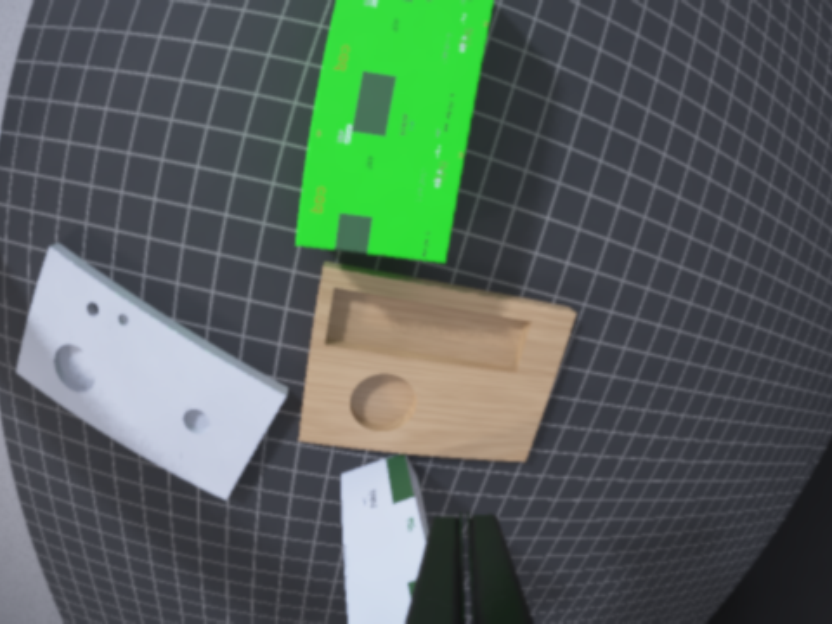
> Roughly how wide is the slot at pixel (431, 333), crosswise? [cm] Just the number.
3.2
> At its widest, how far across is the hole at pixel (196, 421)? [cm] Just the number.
1.8
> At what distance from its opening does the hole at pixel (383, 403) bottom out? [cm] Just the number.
0.9
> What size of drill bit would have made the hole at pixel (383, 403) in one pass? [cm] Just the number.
3.8
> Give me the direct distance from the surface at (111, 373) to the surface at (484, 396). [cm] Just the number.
22.4
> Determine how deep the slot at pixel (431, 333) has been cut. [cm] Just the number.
0.9
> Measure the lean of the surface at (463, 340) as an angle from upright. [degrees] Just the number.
90
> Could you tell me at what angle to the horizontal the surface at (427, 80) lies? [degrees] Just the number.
0
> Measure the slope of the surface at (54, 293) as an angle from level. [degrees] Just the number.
0
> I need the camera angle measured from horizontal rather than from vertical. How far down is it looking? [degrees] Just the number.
70
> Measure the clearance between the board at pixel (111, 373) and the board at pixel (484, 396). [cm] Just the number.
1.0
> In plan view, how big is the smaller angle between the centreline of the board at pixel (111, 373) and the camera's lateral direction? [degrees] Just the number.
35
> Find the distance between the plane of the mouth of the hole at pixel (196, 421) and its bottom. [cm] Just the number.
0.6
